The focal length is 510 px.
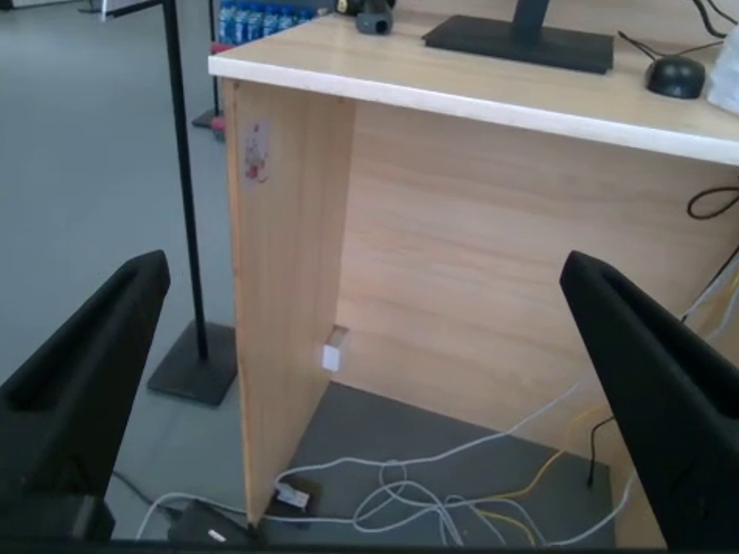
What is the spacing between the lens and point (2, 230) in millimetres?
1902

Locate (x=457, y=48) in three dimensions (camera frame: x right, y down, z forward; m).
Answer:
(0.102, -0.271, 0.614)

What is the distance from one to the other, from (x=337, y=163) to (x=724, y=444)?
86.8 cm

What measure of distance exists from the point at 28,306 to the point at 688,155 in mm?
1856

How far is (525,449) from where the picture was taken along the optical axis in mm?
1226

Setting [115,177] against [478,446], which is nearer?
[478,446]

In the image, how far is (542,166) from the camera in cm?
92.3

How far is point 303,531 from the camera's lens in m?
1.036

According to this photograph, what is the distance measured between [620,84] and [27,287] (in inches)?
73.78

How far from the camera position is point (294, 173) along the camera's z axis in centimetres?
72.6

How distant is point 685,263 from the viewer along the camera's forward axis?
0.956 meters

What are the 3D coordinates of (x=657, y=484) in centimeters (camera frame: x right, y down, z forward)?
(5.3, 3.9, 9.7)

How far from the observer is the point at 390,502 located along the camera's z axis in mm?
1097

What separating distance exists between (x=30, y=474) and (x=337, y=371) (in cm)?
125.0

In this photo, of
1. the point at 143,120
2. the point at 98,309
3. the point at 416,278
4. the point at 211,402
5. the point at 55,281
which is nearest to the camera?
the point at 98,309

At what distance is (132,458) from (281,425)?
0.414m

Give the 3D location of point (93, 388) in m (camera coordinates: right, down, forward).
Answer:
(-0.048, 0.020, 0.084)

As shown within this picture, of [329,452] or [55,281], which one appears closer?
[329,452]

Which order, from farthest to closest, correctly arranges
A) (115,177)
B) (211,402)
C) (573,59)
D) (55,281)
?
(115,177)
(55,281)
(211,402)
(573,59)

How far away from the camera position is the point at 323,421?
122.4cm

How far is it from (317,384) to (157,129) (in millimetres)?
1940

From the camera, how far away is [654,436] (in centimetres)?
9.8

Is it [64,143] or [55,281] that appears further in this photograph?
[64,143]
